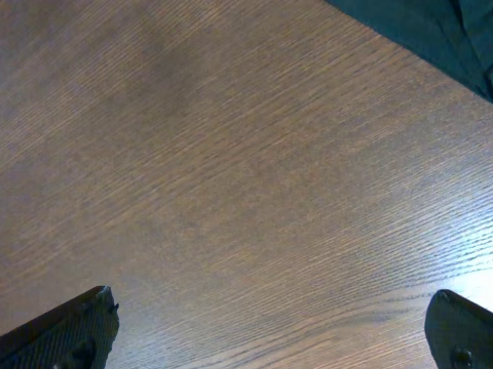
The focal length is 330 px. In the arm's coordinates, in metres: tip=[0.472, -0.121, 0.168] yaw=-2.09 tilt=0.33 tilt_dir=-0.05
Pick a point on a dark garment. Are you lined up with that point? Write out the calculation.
Dark garment: at (490, 42)
Going straight down, the gripper lands at: (306, 197)
Gap right in the picture ~ 0.125 m
Gap up in the picture ~ 0.113 m
Picture right, in the arm's axes = (cos(yaw), sin(yaw)) = (cos(-2.09), sin(-2.09)) = (-0.496, -0.868)
Picture up, in the arm's axes = (-sin(yaw), cos(yaw)) = (0.868, -0.496)
Move = gap right * picture right + gap up * picture up = 0.125 * (-0.496, -0.868) + 0.113 * (0.868, -0.496) = (0.036, -0.165) m
New position = tip + move = (0.472, -0.121) + (0.036, -0.165) = (0.508, -0.286) m
Distance to move = sqrt(0.036**2 + (-0.165)**2) = 0.169 m
Lined up (within 0.02 m)? 0.169 >= 0.02, so no
